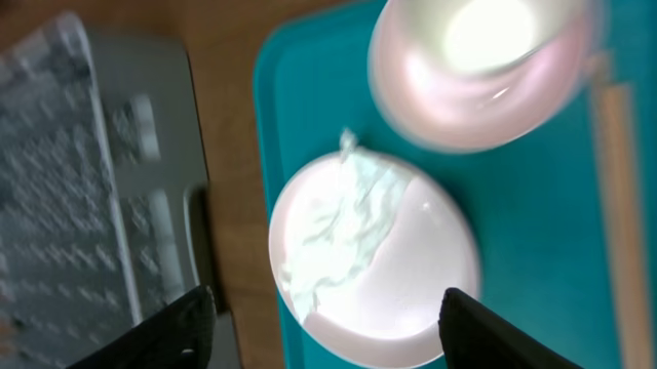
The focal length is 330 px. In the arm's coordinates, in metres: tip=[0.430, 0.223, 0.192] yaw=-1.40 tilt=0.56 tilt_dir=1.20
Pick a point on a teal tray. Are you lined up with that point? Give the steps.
Teal tray: at (520, 186)
Going straight down, the gripper lands at: (441, 197)
Gap right in the image ~ 0.053 m
Gap up in the image ~ 0.011 m
Image right, in the arm's axes = (cos(yaw), sin(yaw)) = (cos(-1.40), sin(-1.40)) = (0.170, -0.985)
Image up, in the arm's axes = (-sin(yaw), cos(yaw)) = (0.985, 0.170)
Move = gap right * image right + gap up * image up = 0.053 * (0.170, -0.985) + 0.011 * (0.985, 0.170) = (0.020, -0.050) m
Goal = tip + move = (0.430, 0.223) + (0.020, -0.050) = (0.450, 0.173) m
Distance to move = sqrt(0.020**2 + (-0.050)**2) = 0.054 m
Lined up (within 0.02 m)? 0.054 >= 0.02, so no
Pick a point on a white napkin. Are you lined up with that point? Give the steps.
White napkin: at (345, 227)
Going straight down, the gripper lands at: (441, 197)
Gap right in the image ~ -0.085 m
Gap up in the image ~ -0.038 m
Image right, in the arm's axes = (cos(yaw), sin(yaw)) = (cos(-1.40), sin(-1.40)) = (0.170, -0.985)
Image up, in the arm's axes = (-sin(yaw), cos(yaw)) = (0.985, 0.170)
Move = gap right * image right + gap up * image up = -0.085 * (0.170, -0.985) + (-0.038) * (0.985, 0.170) = (-0.052, 0.077) m
Goal = tip + move = (0.430, 0.223) + (-0.052, 0.077) = (0.378, 0.300) m
Distance to move = sqrt((-0.052)**2 + 0.077**2) = 0.093 m
Lined up (within 0.02 m)? 0.093 >= 0.02, so no
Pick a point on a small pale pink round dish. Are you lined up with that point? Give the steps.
Small pale pink round dish: at (373, 323)
Going straight down, the gripper lands at: (441, 197)
Gap right in the image ~ -0.055 m
Gap up in the image ~ -0.126 m
Image right, in the arm's axes = (cos(yaw), sin(yaw)) = (cos(-1.40), sin(-1.40)) = (0.170, -0.985)
Image up, in the arm's axes = (-sin(yaw), cos(yaw)) = (0.985, 0.170)
Move = gap right * image right + gap up * image up = -0.055 * (0.170, -0.985) + (-0.126) * (0.985, 0.170) = (-0.133, 0.033) m
Goal = tip + move = (0.430, 0.223) + (-0.133, 0.033) = (0.297, 0.256) m
Distance to move = sqrt((-0.133)**2 + 0.033**2) = 0.137 m
Lined up (within 0.02 m)? 0.137 >= 0.02, so no
